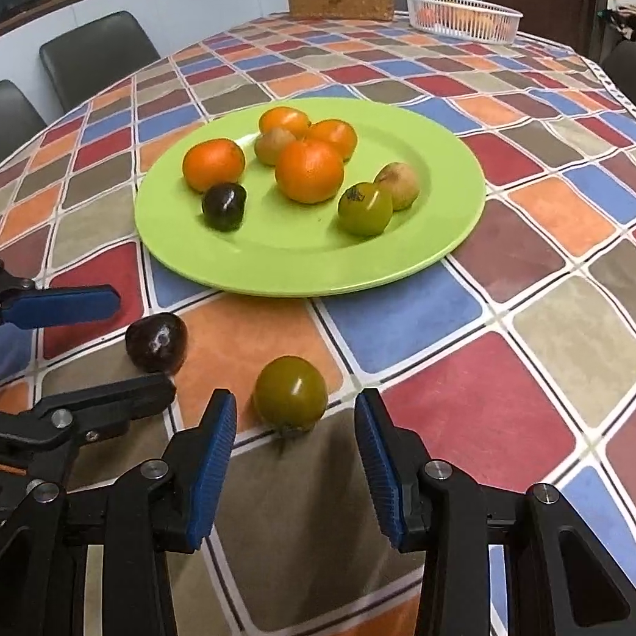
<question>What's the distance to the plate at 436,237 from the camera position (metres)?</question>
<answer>0.171 m</answer>
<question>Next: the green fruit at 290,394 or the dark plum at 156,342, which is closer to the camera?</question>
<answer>the green fruit</answer>
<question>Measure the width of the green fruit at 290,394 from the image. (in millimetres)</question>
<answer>27 mm</answer>
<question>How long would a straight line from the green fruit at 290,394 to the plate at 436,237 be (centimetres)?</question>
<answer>10.4 cm</answer>
